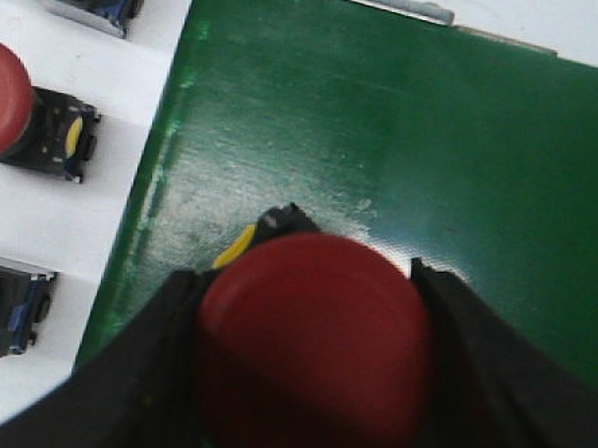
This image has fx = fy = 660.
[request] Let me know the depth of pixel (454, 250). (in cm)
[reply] 19.0
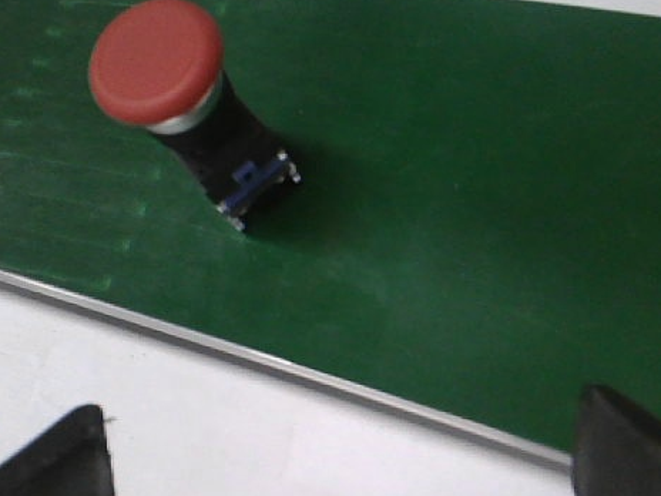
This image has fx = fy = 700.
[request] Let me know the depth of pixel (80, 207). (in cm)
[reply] 26.6
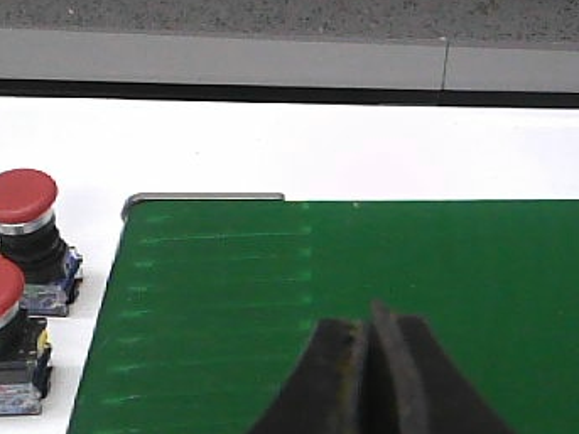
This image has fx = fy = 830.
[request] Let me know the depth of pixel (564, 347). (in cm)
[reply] 34.3
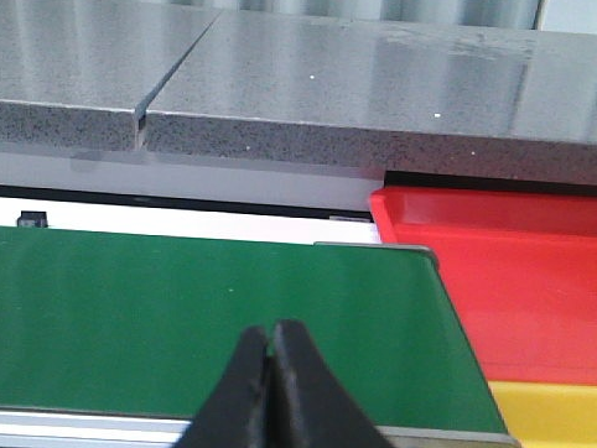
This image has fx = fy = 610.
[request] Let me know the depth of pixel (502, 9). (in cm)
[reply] 106.1
